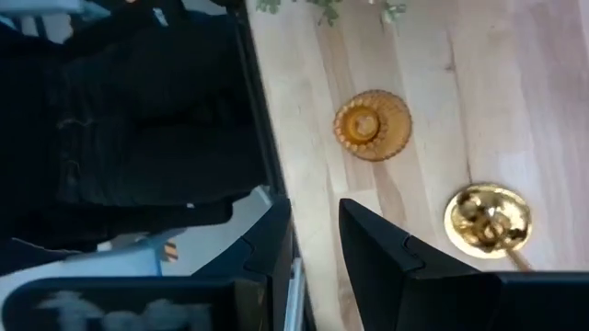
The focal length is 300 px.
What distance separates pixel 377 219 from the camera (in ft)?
0.283

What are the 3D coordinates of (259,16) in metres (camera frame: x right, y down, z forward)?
(-0.037, -0.166, 0.331)

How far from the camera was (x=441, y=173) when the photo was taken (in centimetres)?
27.9

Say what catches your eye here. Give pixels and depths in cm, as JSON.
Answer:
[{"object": "amber holder", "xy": [372, 123], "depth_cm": 21.6}, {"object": "brass holder", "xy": [488, 220], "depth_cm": 26.6}]

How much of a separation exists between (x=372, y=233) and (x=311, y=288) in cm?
29.4

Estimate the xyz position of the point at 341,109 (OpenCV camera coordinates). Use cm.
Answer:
(3.6, -4.0, 21.9)

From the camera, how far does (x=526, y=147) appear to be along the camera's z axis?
0.826ft

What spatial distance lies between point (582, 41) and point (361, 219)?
275 millimetres

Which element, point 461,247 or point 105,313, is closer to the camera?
point 105,313

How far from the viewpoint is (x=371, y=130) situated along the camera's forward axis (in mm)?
216

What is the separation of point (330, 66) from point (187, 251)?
57.88 inches

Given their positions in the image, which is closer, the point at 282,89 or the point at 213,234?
the point at 282,89

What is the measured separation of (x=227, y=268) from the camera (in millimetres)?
60

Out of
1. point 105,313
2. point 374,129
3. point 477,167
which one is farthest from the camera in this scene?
point 477,167

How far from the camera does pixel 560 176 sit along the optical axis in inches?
9.65

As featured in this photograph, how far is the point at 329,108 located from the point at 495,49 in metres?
0.152

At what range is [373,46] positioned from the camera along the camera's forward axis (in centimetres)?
28.9

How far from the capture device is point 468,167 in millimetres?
270
